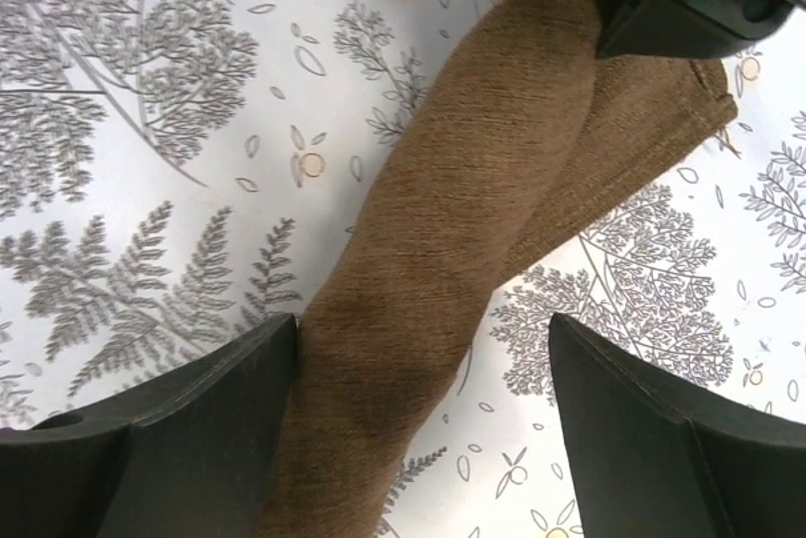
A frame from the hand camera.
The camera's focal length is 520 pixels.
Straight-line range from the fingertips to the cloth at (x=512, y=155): 0.05 m.
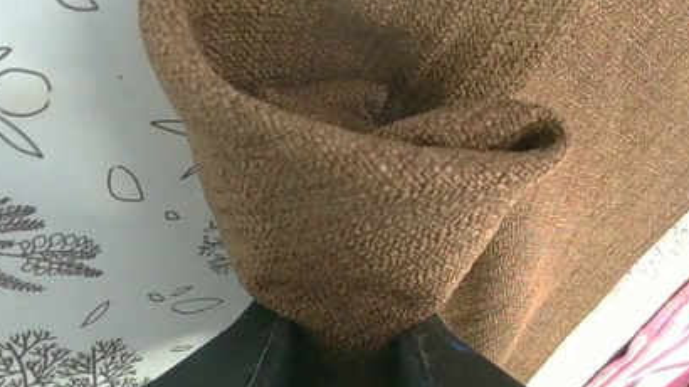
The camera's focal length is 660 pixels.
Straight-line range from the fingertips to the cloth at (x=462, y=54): 0.06 m.
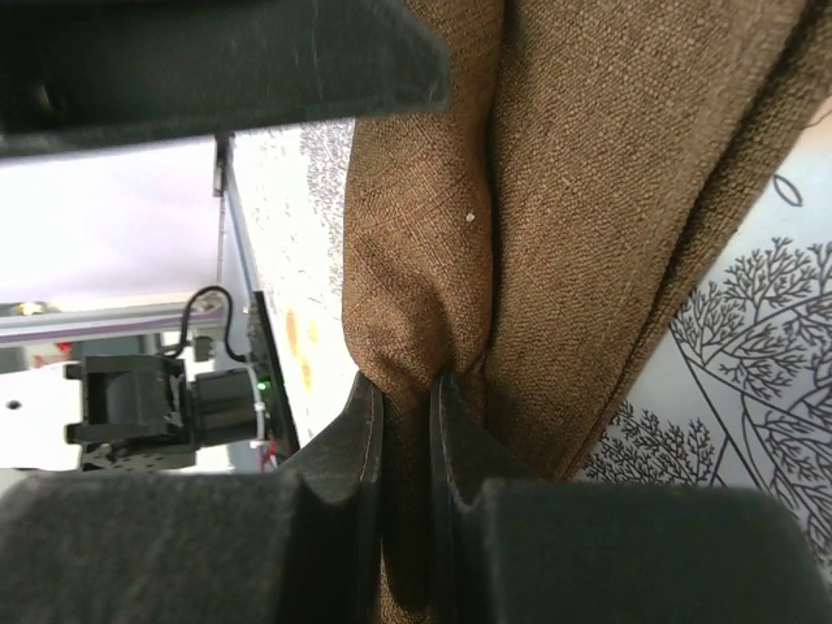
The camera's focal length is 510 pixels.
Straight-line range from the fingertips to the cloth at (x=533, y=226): 0.06 m.
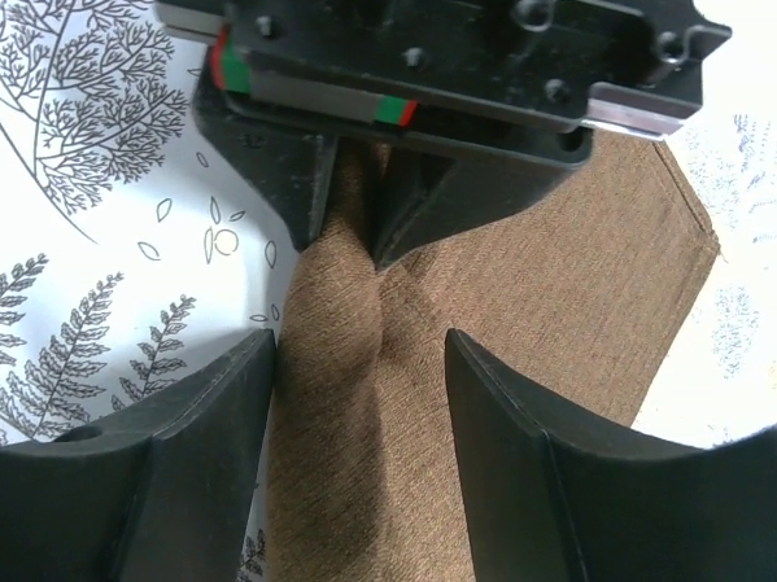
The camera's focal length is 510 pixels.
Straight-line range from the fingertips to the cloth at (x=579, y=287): 0.13 m.
